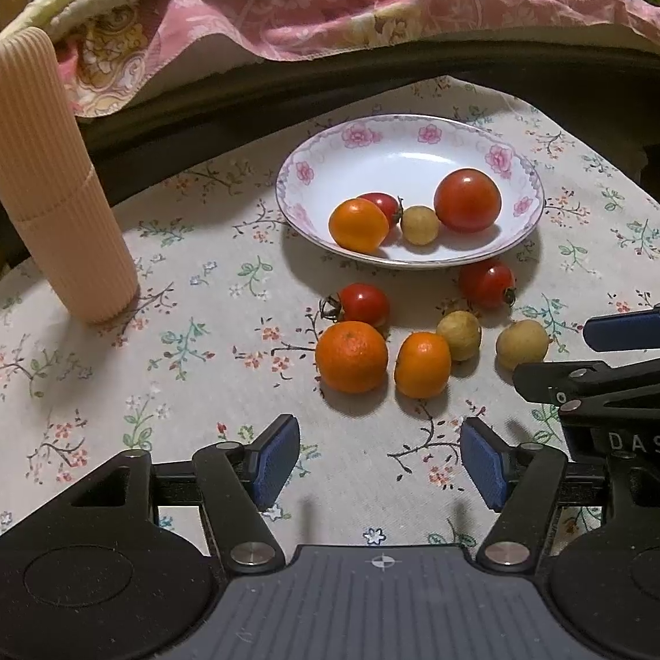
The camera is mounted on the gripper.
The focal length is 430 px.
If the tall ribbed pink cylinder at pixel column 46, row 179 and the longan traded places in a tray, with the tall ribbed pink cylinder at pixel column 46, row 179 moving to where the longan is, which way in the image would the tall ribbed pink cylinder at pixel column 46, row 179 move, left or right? Right
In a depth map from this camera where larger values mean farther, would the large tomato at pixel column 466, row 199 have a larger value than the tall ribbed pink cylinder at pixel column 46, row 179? Yes
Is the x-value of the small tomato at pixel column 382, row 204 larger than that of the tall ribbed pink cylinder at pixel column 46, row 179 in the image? Yes
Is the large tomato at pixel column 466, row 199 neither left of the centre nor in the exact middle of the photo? Yes
